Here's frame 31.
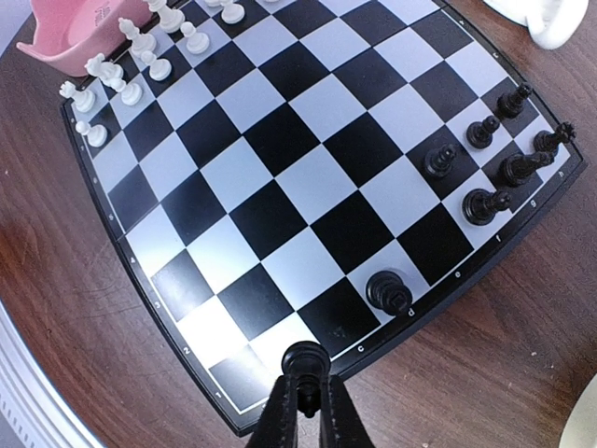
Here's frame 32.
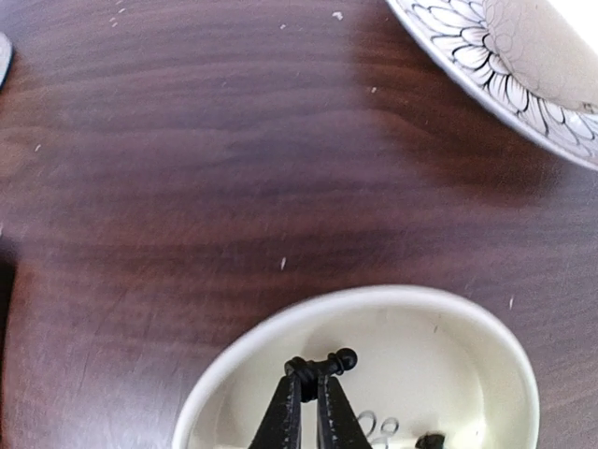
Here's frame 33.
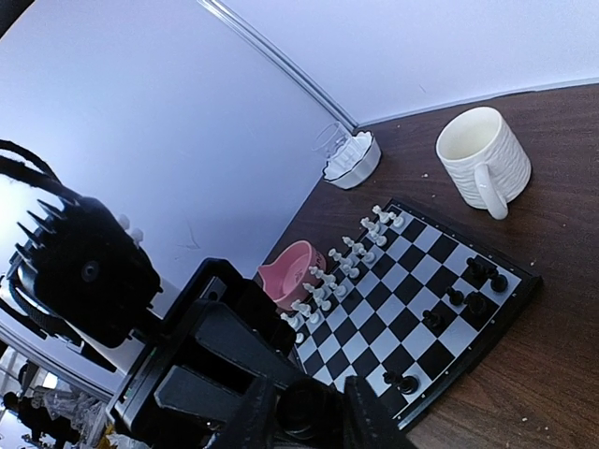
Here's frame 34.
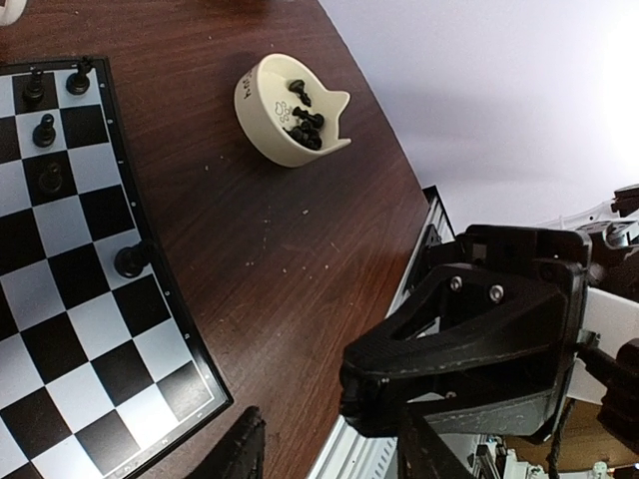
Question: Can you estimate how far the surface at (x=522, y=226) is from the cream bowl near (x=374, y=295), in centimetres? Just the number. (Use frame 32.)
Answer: 8.6

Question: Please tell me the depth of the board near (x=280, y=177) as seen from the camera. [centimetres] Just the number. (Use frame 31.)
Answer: 16.6

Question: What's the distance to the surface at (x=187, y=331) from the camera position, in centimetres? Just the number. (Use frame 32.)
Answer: 11.6

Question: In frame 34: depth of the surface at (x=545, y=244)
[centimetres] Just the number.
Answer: 12.1

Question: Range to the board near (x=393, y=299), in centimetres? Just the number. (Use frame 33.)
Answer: 36.1

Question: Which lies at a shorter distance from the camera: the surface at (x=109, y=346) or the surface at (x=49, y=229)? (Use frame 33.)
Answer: surface at (x=49, y=229)

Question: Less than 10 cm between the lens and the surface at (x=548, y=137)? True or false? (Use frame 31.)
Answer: False.

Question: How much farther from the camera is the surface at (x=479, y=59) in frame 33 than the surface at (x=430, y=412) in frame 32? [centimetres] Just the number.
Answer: 32.6

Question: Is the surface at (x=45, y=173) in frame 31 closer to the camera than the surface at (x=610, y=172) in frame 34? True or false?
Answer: True.

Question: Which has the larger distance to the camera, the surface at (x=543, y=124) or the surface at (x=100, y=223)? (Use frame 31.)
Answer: surface at (x=100, y=223)

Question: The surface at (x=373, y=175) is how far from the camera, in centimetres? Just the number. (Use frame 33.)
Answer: 61.1

